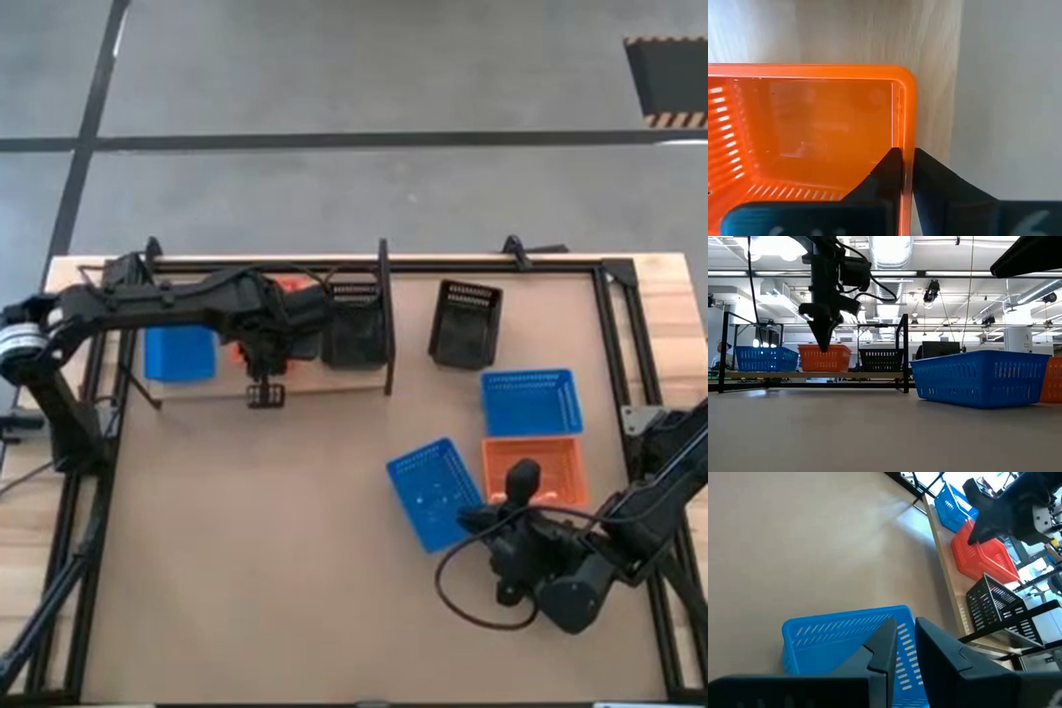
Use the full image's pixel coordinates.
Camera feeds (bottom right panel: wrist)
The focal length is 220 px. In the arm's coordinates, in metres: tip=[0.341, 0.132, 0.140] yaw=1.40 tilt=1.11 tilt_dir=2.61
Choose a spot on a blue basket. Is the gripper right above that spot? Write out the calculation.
Blue basket: at (831, 640)
Going straight down, the gripper lands at: (810, 690)
Offset right in the image ~ 0.010 m
Offset up in the image ~ 0.053 m
Image right, in the arm's axes = (cos(yaw), sin(yaw)) = (cos(1.40), sin(1.40)) = (0.170, 0.985)
Image up, in the arm's axes = (-sin(yaw), cos(yaw)) = (-0.985, 0.170)
Move = offset right * image right + offset up * image up = 0.010 * (0.170, 0.985) + 0.053 * (-0.985, 0.170) = (-0.051, 0.019) m
Goal = tip + move = (0.341, 0.132) + (-0.051, 0.019) = (0.290, 0.151) m
Distance to move = sqrt((-0.051)**2 + 0.019**2) = 0.054 m
Lined up (within 0.02 m)? 0.054 >= 0.02, so no
